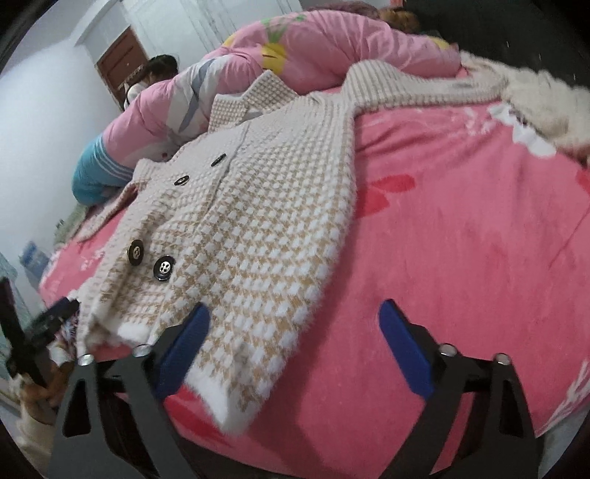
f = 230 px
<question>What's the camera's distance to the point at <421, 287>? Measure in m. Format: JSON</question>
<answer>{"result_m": 0.120}</answer>
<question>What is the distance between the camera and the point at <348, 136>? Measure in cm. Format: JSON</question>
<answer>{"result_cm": 21.8}</answer>
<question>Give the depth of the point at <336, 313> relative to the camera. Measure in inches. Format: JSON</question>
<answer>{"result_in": 5.2}</answer>
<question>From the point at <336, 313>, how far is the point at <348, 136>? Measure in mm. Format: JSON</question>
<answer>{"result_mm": 181}</answer>
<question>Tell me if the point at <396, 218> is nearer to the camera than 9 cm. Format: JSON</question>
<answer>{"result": false}</answer>
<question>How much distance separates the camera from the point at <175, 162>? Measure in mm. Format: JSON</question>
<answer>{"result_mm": 478}</answer>
